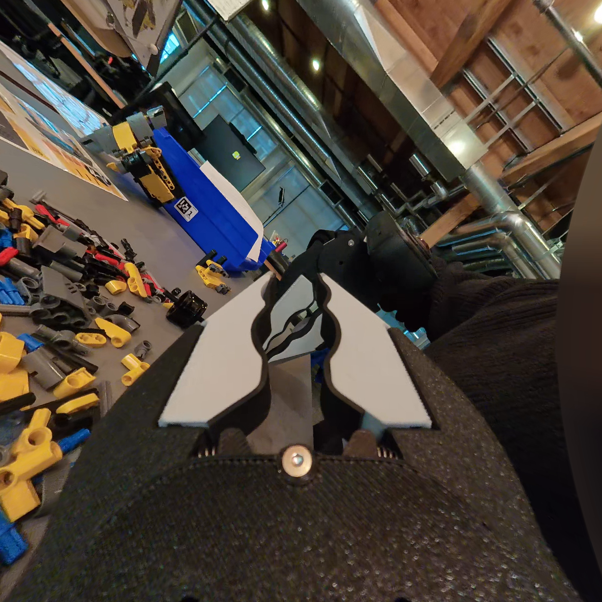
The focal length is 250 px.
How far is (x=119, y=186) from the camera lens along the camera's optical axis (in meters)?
0.367

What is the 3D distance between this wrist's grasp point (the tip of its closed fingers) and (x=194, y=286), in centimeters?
22.7

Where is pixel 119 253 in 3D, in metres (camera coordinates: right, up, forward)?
(-0.165, 0.043, 0.229)

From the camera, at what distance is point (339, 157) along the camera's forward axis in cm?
467.4

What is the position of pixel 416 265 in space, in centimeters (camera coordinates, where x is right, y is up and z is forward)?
(6.6, 2.0, 14.5)

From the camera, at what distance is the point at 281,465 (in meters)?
0.051

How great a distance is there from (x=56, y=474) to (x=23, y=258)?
0.401ft

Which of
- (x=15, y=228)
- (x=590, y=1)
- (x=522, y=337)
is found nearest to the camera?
(x=15, y=228)

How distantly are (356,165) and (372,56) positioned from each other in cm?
222.0

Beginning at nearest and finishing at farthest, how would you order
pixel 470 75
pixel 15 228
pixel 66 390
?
1. pixel 66 390
2. pixel 15 228
3. pixel 470 75

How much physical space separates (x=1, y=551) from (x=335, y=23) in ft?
11.390

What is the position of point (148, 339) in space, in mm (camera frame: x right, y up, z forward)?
(-112, -28, 184)

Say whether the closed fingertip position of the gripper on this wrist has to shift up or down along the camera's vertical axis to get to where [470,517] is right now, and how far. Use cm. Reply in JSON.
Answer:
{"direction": "down", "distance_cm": 5.3}

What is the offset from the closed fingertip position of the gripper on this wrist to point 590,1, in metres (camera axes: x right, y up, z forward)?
(1.885, 1.936, 1.492)

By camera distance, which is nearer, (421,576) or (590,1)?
(421,576)

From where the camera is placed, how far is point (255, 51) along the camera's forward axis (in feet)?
14.469

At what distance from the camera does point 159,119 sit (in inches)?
15.01

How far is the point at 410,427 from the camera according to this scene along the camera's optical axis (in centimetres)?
6.3

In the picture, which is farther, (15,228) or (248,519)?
(15,228)

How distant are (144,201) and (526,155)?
366.3cm

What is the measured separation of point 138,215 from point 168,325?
8.66 inches

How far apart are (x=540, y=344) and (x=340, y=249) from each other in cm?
18.8

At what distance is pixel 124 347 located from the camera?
6.35 inches

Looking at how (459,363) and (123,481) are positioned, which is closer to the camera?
(123,481)

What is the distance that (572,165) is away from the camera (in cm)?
235.3

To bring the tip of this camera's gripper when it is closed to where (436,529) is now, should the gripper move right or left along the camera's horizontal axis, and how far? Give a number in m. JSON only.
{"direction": "right", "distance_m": 0.023}

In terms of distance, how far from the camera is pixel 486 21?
1924 millimetres
